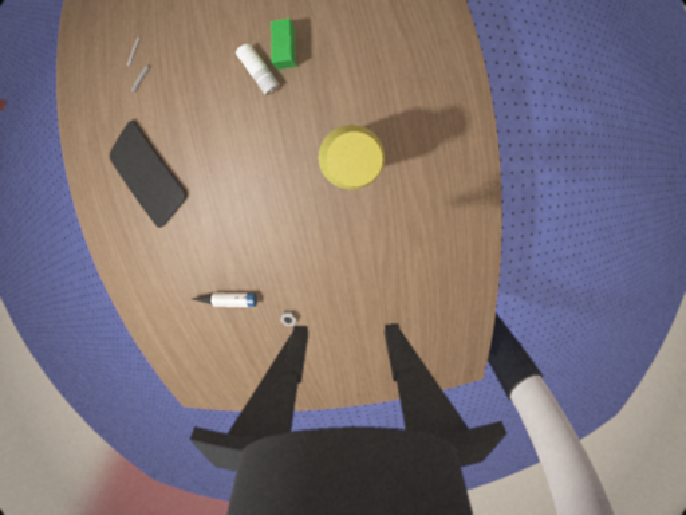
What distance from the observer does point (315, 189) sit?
11.12 inches

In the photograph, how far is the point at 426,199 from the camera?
286 mm

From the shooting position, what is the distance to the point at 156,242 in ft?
1.000

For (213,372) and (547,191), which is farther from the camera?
(547,191)

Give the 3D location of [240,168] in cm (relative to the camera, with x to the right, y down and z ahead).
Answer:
(-11.6, -10.1, 27.1)

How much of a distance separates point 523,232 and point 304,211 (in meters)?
1.109

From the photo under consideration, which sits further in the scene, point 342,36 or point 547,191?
point 547,191

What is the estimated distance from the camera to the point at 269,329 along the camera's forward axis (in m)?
0.358

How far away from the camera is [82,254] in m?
1.033

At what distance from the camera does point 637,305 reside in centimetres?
122.0

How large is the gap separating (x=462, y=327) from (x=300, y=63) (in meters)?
0.407

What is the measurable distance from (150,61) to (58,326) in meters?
2.696

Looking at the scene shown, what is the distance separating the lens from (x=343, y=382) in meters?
0.402

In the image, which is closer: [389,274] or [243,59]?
[243,59]

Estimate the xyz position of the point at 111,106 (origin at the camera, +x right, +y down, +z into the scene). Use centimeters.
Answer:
(-32.3, -21.1, 22.4)

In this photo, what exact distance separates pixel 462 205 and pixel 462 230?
30 millimetres

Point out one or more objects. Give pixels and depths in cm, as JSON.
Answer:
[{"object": "block", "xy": [283, 43], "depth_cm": 19.4}, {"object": "phone", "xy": [146, 175], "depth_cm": 26.0}, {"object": "nut", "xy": [288, 314], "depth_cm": 33.5}, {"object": "marker", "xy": [229, 299], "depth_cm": 31.8}, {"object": "bottle", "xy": [351, 157], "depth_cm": 13.4}, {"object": "battery", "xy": [257, 69], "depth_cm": 21.2}]

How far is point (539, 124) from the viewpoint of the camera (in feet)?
2.632
